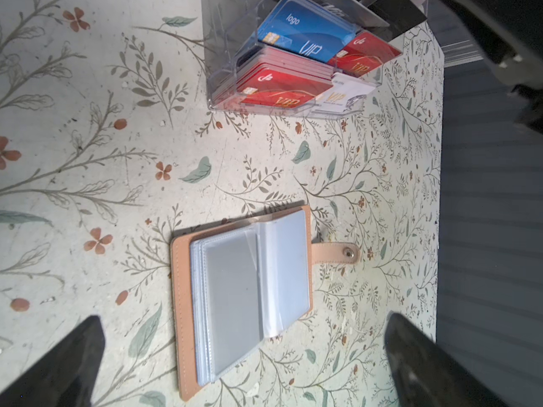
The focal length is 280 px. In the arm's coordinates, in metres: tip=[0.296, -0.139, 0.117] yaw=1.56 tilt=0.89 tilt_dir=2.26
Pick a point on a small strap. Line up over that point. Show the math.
Small strap: at (342, 253)
Where the gripper would land: (119, 267)
Error right in the picture ~ 0.221 m
Error up in the picture ~ -0.022 m (as if seen from straight overhead; perspective puts the point's pixel above the landing spot)
Picture right, in the arm's axes = (cos(yaw), sin(yaw)) = (cos(1.56), sin(1.56)) = (0.011, 1.000)
Picture up, in the arm's axes = (-sin(yaw), cos(yaw)) = (-1.000, 0.011)
Move = error right * picture right + error up * picture up = 0.221 * (0.011, 1.000) + (-0.022) * (-1.000, 0.011) = (0.024, 0.221) m
Target = tip + move = (0.296, -0.139) + (0.024, 0.221) = (0.320, 0.082) m
Length of the move = sqrt(0.024**2 + 0.221**2) = 0.222 m
Lined up to begin with (within 0.02 m)? 0.222 >= 0.02, so no
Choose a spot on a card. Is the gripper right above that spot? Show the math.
Card: at (299, 28)
Where the gripper would land: (119, 267)
Error right in the picture ~ 0.089 m
Error up in the picture ~ 0.143 m
Picture right, in the arm's axes = (cos(yaw), sin(yaw)) = (cos(1.56), sin(1.56)) = (0.011, 1.000)
Picture up, in the arm's axes = (-sin(yaw), cos(yaw)) = (-1.000, 0.011)
Move = error right * picture right + error up * picture up = 0.089 * (0.011, 1.000) + 0.143 * (-1.000, 0.011) = (-0.142, 0.091) m
Target = tip + move = (0.296, -0.139) + (-0.142, 0.091) = (0.154, -0.048) m
Length of the move = sqrt((-0.142)**2 + 0.091**2) = 0.169 m
Lined up (within 0.02 m)? 0.169 >= 0.02, so no
